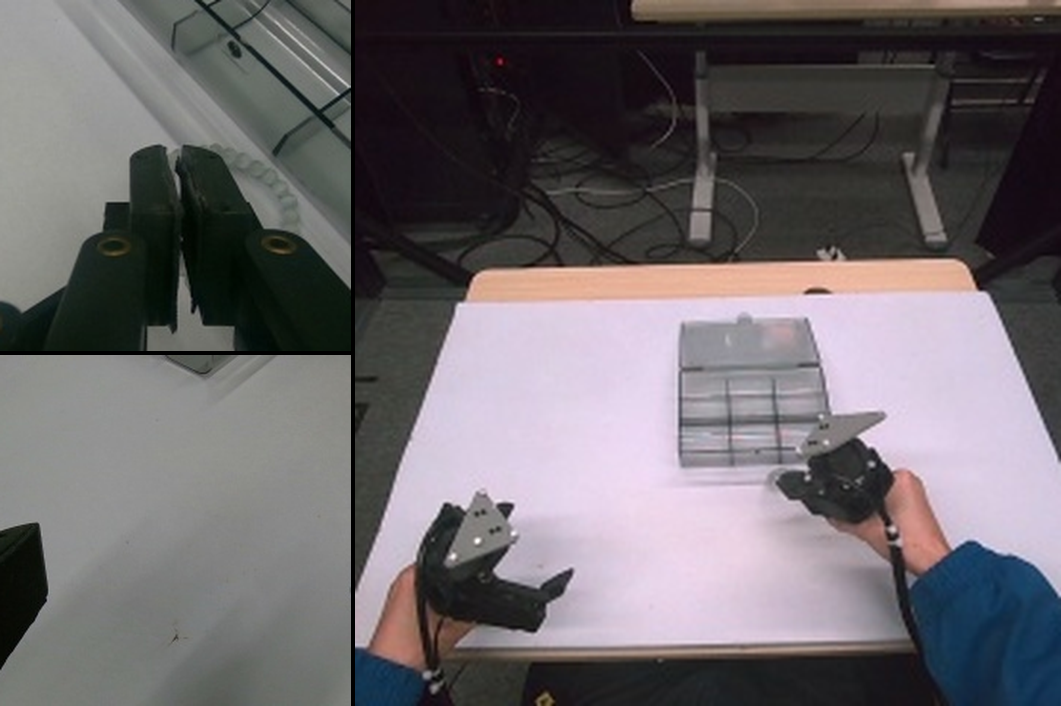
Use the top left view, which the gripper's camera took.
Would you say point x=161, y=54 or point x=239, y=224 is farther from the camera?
It would be point x=161, y=54.
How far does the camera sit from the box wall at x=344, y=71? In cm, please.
Maybe 17.9 centimetres.
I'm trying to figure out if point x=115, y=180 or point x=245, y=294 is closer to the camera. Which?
Point x=245, y=294 is the nearer one.
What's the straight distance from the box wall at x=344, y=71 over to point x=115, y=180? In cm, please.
The distance is about 10.7 centimetres.
